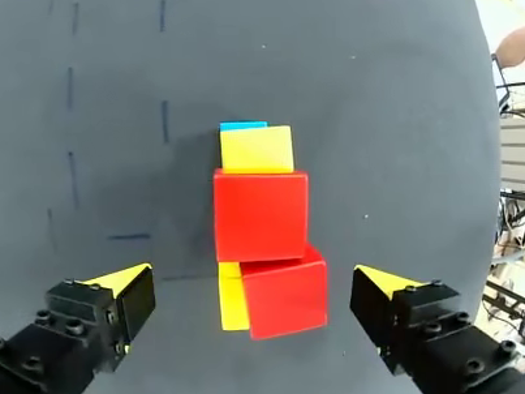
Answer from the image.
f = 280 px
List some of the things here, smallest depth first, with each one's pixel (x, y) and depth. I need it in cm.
red cube: [258, 217], 8.9 cm
red cube: [283, 298], 9.1 cm
yellow cube: [263, 150], 11.7 cm
yellow cube: [233, 312], 11.9 cm

